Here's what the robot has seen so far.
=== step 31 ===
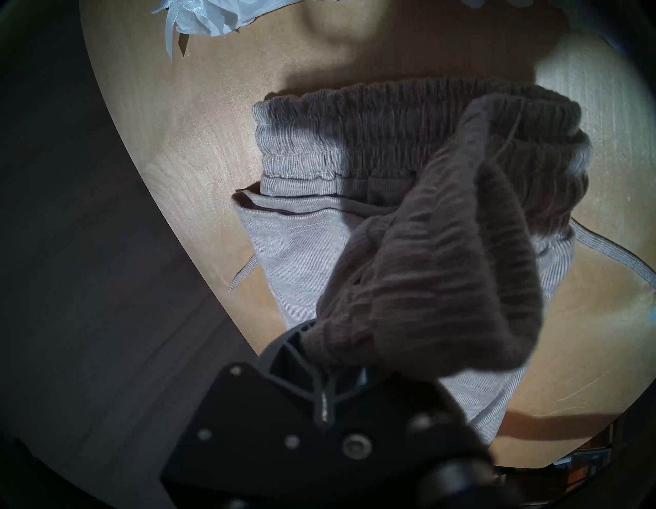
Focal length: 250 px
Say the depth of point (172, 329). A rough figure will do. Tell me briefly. About 33in.
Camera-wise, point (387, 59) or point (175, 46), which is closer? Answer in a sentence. I'd say point (387, 59).
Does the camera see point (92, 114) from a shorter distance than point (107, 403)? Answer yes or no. Yes
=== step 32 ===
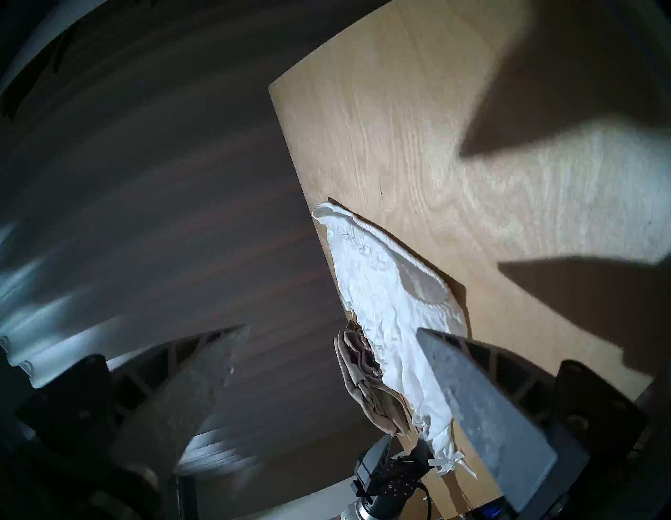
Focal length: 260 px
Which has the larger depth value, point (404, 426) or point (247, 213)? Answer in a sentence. Point (247, 213) sits farther back.
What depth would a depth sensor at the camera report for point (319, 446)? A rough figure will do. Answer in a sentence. Point (319, 446) sits about 94in away.
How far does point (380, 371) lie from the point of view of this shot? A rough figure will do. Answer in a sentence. It's about 19in away.
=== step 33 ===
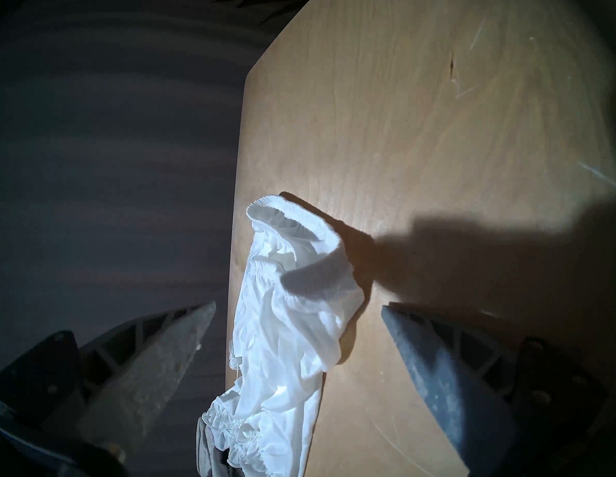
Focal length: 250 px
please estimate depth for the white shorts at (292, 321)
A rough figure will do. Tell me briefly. Around 5in.
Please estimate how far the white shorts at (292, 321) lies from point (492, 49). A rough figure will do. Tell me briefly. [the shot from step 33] Close to 6in.
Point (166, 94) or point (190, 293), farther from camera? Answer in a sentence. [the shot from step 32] The more distant is point (190, 293).
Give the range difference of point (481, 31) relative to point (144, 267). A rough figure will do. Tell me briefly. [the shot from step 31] Looks like -26in.
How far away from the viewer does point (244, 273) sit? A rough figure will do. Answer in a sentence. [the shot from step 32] It's 48in away.
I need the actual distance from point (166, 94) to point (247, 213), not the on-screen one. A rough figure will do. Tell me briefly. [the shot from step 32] Somewhere around 21in.
